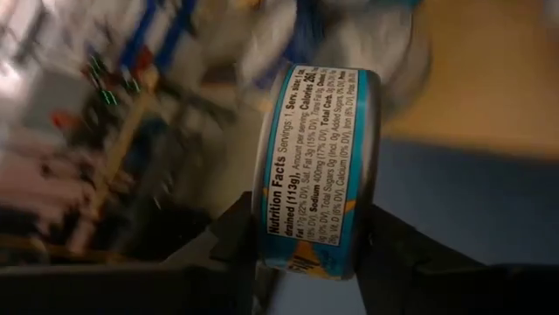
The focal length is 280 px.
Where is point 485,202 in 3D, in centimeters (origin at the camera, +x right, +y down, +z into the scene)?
(19.2, 4.0, 26.3)

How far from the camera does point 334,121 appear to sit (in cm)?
7.9

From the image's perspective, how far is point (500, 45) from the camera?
30.5 centimetres

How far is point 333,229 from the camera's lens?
0.08m

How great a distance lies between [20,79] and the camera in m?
3.00

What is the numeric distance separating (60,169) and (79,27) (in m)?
1.63

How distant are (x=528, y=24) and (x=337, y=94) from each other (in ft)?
1.12

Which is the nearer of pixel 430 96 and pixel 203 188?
pixel 430 96

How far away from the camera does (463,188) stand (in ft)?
0.92

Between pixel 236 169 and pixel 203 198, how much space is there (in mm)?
501

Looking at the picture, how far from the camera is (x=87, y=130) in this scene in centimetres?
301.3

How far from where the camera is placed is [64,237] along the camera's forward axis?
7.789 feet

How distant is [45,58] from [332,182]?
4.20 meters

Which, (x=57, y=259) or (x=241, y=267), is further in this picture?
(x=57, y=259)

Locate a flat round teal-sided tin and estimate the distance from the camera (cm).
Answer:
(319, 166), 7.7 cm

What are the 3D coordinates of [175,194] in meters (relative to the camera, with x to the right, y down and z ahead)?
(-1.071, 0.352, 2.869)

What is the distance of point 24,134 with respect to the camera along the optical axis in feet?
9.61

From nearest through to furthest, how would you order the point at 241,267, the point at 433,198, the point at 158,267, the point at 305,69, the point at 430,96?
the point at 158,267, the point at 241,267, the point at 305,69, the point at 433,198, the point at 430,96
